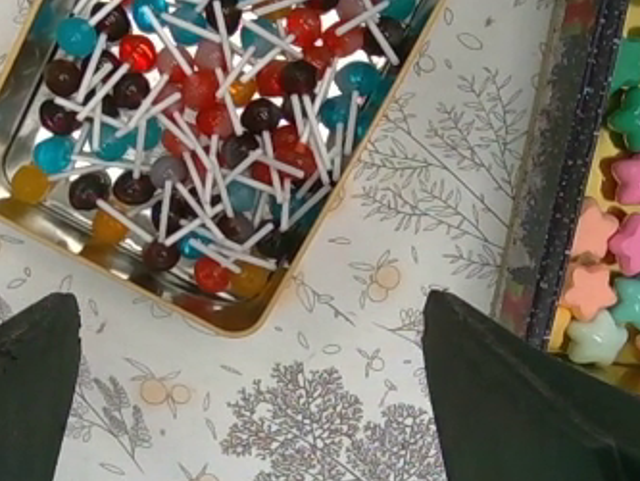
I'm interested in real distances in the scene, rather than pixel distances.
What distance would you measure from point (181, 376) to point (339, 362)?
0.065 meters

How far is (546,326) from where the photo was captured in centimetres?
26.0

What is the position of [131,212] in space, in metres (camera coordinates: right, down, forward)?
(-0.072, -0.011, 0.285)

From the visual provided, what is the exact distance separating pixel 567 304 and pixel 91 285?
18.7 cm

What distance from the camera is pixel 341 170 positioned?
0.267 meters

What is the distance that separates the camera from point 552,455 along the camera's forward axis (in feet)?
0.288

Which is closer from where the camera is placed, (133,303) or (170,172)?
(170,172)

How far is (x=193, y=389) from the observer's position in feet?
1.019

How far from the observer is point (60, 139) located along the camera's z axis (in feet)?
0.901

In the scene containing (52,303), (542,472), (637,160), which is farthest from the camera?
(637,160)

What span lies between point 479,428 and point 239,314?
176 mm

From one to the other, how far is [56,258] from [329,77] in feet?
0.425

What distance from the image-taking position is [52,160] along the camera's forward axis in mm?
274

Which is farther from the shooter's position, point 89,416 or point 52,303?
point 89,416

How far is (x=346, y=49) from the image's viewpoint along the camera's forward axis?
0.278 metres

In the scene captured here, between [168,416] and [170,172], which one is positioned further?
[168,416]

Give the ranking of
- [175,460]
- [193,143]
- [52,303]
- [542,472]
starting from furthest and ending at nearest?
[175,460] > [193,143] > [52,303] > [542,472]

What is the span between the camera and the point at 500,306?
1.001 ft

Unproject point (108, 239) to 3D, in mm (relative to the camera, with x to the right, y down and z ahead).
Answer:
(-81, 0, 284)

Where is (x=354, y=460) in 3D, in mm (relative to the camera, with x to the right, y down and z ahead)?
(14, 92, 323)

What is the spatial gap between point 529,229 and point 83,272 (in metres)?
0.173

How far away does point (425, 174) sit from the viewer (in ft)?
0.994

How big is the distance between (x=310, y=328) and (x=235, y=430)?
54 millimetres
